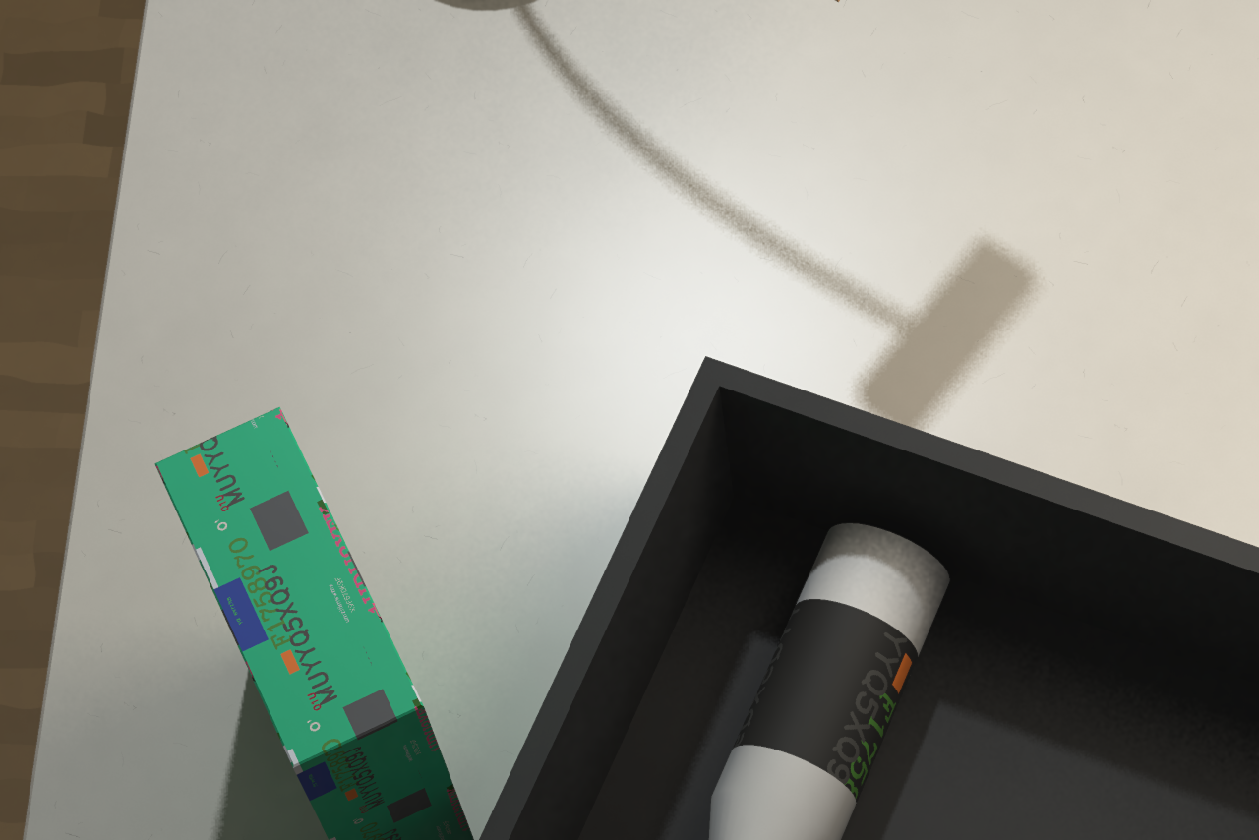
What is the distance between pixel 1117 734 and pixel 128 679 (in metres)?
0.461

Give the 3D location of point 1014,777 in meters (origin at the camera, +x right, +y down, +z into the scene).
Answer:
(0.174, 0.162, 1.490)

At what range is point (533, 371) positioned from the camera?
1.606 m

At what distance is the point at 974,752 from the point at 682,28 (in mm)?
420

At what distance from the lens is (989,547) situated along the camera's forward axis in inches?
58.71

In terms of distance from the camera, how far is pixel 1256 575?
140.2cm

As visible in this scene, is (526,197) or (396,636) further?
(526,197)

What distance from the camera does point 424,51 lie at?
66.68 inches

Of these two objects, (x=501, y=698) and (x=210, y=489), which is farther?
(x=501, y=698)

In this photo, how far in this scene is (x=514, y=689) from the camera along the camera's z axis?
1.533 m

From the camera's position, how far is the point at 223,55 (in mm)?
1703

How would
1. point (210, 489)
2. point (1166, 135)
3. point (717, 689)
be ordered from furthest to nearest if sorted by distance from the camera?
point (1166, 135) → point (717, 689) → point (210, 489)

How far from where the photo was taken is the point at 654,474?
1.443m

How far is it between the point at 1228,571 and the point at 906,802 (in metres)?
0.187

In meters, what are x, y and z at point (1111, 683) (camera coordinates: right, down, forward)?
(0.220, 0.120, 1.506)

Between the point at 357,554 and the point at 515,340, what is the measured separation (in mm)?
134

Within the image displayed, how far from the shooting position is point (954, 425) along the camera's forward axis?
61.98 inches

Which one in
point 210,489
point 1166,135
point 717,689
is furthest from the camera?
point 1166,135

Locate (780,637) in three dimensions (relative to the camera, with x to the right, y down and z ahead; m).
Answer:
(0.070, 0.101, 1.530)

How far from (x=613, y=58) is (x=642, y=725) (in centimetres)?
36.5

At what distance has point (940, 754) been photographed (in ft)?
4.914

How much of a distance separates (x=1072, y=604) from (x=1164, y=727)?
0.227ft
